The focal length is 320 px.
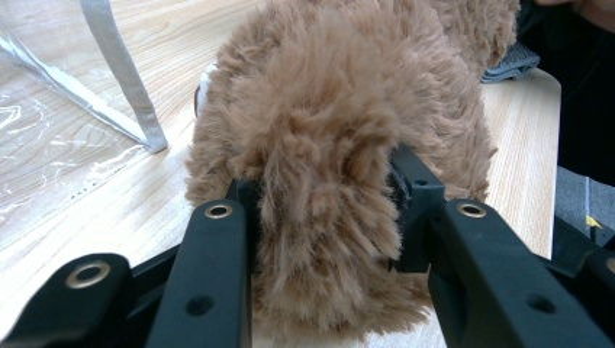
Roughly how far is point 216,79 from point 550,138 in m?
0.322

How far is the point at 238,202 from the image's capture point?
8.2 cm

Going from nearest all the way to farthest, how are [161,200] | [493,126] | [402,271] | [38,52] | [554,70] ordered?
[402,271] < [161,200] < [38,52] < [493,126] < [554,70]

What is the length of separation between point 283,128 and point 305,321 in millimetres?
53

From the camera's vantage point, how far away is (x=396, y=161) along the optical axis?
0.092 m

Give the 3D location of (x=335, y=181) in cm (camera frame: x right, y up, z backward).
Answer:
(0.7, -0.2, -8.2)

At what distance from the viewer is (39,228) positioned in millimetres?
151

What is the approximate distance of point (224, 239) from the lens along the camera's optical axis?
6.8 centimetres

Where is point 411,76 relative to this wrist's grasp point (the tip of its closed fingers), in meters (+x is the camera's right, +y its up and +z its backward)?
(0.032, 0.030, -0.002)

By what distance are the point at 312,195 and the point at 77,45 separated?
260 mm

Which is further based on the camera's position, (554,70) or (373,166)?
(554,70)

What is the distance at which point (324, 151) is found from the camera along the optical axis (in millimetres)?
82

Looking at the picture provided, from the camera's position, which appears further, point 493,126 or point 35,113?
point 493,126

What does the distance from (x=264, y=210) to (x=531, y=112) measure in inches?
13.65

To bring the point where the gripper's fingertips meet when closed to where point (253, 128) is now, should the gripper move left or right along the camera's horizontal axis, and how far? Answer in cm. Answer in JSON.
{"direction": "left", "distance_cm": 2.0}

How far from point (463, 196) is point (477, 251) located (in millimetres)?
58

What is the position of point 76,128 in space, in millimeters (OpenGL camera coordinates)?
(-142, 28, -192)

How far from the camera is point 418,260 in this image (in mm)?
86

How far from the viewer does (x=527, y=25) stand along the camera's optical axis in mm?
322

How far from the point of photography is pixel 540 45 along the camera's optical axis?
14.38 inches

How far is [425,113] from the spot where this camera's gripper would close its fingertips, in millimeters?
41

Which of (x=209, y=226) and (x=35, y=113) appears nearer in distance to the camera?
(x=209, y=226)

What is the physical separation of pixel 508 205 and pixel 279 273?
0.213 metres

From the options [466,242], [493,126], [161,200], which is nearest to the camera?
[466,242]

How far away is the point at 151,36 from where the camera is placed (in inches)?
10.49

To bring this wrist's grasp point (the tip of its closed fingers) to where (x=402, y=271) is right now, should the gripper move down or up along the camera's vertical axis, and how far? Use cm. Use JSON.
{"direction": "down", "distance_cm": 3.2}

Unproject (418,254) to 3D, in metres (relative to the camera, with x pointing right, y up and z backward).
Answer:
(0.030, -0.022, -0.086)
